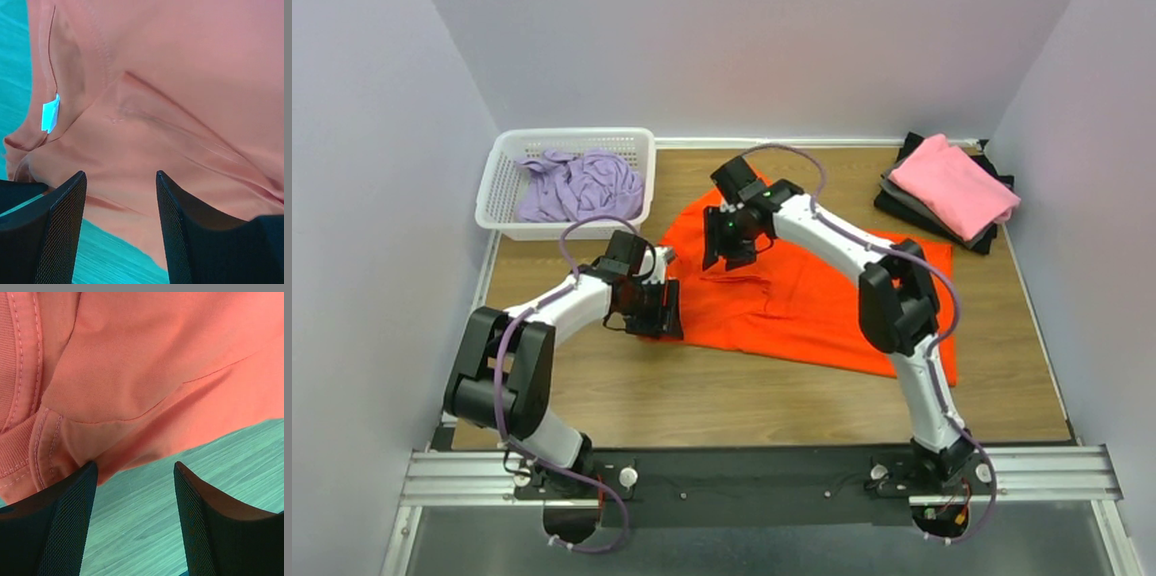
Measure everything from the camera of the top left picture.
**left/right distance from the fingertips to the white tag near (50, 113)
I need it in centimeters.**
left 6.4

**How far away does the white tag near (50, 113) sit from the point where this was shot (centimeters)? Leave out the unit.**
20.9

